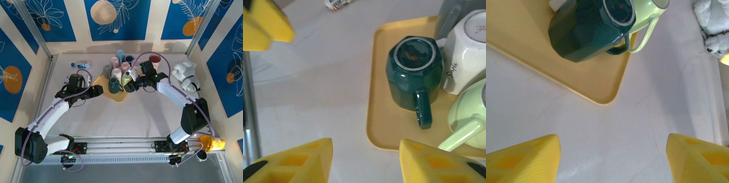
### Give the two-axis move, ignoring depth, that centers the gripper on the dark green mug located at (589, 21). [mm] A rough figure will do.
Slide 26 mm to the left and 49 mm up.

### Looking at the wrist feed, should the fingers be moved up or down to point at the yellow tray located at (524, 36)?
Go up.

### How deep is the dark green mug located at (589, 21) relative to the fingertips, in the gripper's pointing direction, in mm? A rough figure will do.
Approximately 122 mm.

